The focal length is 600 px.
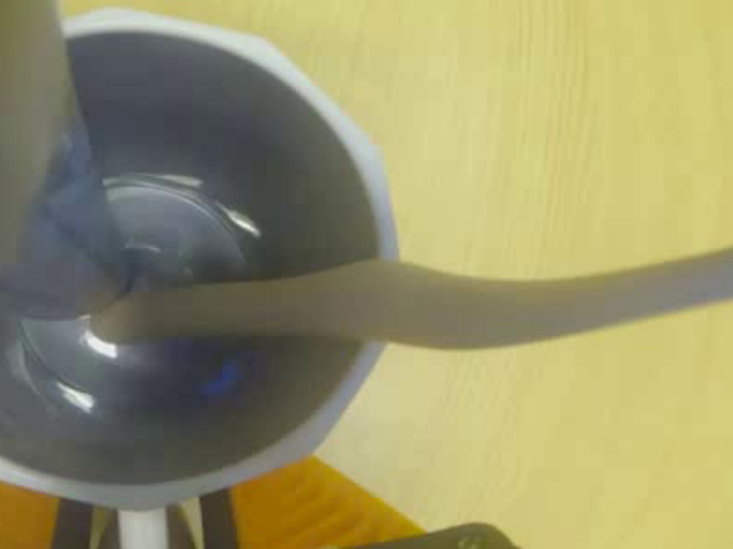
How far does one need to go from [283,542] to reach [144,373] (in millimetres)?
73

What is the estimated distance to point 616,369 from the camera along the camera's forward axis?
22.4 centimetres

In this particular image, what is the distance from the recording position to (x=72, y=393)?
0.135m

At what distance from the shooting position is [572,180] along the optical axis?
0.737 ft

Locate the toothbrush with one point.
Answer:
[616, 298]

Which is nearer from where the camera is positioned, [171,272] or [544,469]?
[171,272]

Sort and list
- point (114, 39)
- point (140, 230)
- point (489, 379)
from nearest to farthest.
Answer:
point (114, 39), point (140, 230), point (489, 379)

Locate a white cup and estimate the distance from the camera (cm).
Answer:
(364, 168), 9.9 cm

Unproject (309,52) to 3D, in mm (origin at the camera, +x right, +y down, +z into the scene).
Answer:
(-16, -84, 186)

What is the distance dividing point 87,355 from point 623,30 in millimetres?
282

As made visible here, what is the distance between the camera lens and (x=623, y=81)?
0.247m

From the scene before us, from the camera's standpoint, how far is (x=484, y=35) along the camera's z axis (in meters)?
0.219

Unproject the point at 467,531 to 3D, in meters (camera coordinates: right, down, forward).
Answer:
(0.021, 0.048, 0.089)

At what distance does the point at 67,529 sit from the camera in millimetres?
83

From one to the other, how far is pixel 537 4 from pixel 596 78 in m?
0.045

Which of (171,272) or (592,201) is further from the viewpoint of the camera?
(592,201)

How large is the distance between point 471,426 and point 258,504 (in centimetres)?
10.7

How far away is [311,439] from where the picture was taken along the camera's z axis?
91 mm

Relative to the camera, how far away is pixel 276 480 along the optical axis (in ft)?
0.349
